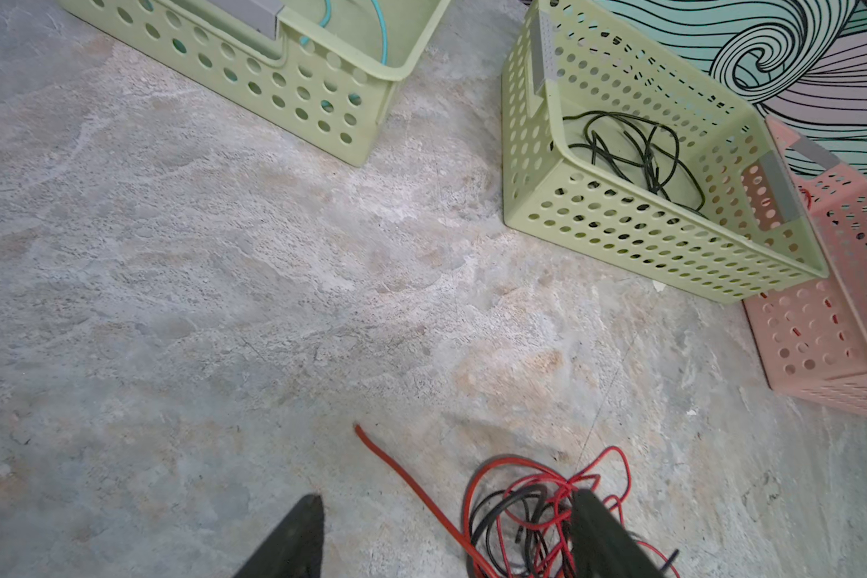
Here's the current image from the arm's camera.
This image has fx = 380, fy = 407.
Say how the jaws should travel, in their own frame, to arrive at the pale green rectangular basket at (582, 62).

139 millimetres right, 111 millimetres up, 378 millimetres forward

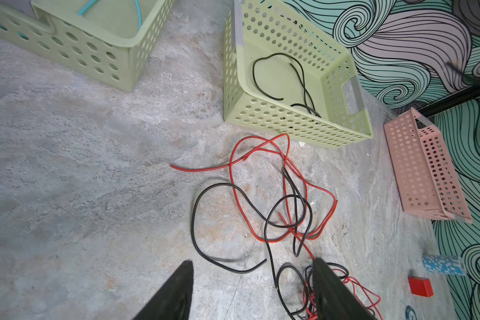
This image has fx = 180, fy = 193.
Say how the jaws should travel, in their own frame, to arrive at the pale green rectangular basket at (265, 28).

26 millimetres right, 150 millimetres up, 357 millimetres forward

